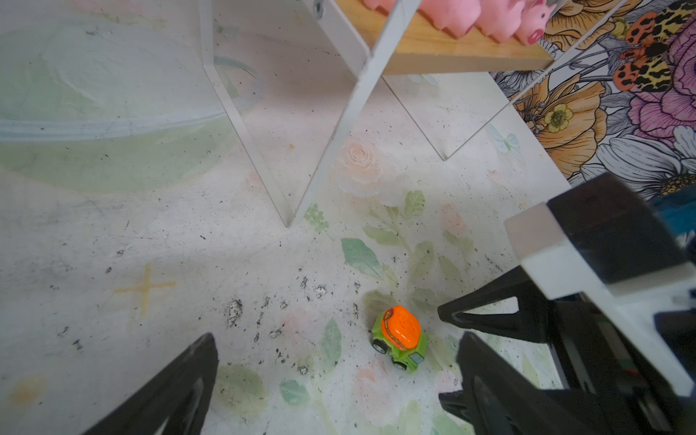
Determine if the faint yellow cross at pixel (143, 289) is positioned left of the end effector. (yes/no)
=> yes
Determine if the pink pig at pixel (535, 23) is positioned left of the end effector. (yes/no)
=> no
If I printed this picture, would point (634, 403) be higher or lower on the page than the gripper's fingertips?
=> lower
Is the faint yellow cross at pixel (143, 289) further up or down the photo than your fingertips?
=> up
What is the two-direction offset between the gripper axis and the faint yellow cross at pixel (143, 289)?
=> left by 131 mm / down by 32 mm
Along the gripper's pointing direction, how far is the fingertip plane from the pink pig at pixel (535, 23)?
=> around 194 mm
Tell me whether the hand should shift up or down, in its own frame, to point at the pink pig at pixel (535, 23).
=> up
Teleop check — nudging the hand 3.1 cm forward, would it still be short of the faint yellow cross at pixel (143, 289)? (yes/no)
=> yes
